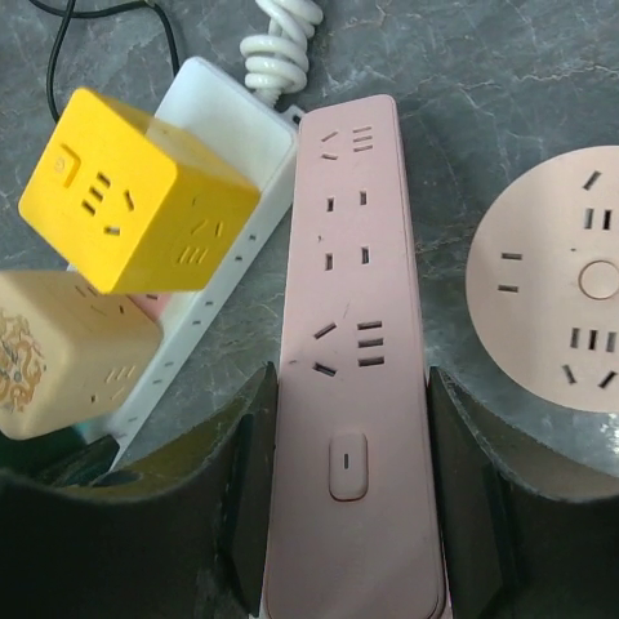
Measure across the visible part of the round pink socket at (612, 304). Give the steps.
Actual span ≈ 9.8 cm
Opposite edges: (612, 146), (612, 410)
Span in the image = 410 − 146 = 264 px
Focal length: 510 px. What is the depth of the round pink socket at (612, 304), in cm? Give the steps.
Depth = focal length × actual span ÷ span in the image = 510 × 9.8 ÷ 264 = 18.9 cm
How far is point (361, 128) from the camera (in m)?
0.191
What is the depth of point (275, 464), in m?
0.127
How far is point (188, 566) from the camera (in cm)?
6.7
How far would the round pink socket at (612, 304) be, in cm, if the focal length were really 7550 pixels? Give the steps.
Depth = focal length × actual span ÷ span in the image = 7550 × 9.8 ÷ 264 = 280.3 cm
